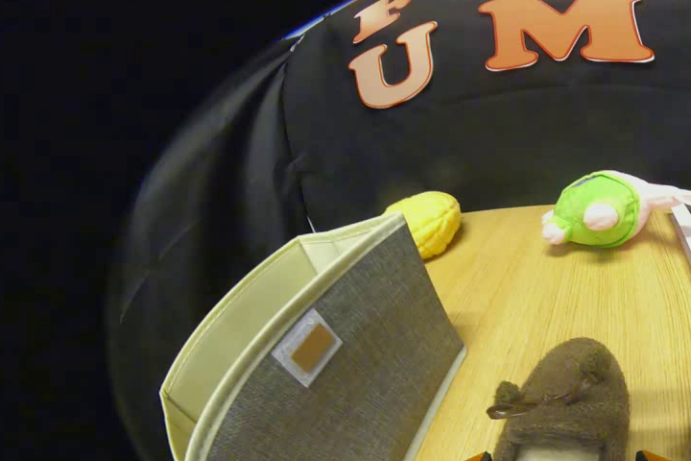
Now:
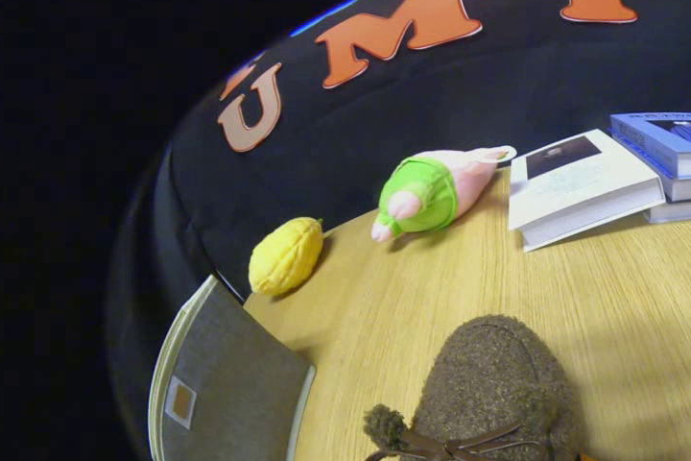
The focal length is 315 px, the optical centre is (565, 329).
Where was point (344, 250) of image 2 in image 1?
[482, 237]
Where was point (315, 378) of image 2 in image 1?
[466, 361]
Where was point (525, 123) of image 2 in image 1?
[675, 163]
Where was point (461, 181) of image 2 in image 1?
[644, 209]
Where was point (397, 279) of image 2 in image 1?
[569, 285]
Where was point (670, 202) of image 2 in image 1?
out of view
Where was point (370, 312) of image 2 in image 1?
[538, 311]
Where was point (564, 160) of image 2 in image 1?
out of view
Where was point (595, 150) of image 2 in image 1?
out of view
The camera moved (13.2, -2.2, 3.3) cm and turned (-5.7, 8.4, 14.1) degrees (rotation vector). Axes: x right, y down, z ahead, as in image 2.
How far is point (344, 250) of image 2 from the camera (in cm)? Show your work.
Same point in image 1: (482, 237)
Lens distortion: too large to triangulate
Depth by eye ≈ 44.3 cm
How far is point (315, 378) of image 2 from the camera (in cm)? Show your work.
Same point in image 1: (466, 361)
Lens distortion: too large to triangulate
Depth by eye ≈ 25.8 cm
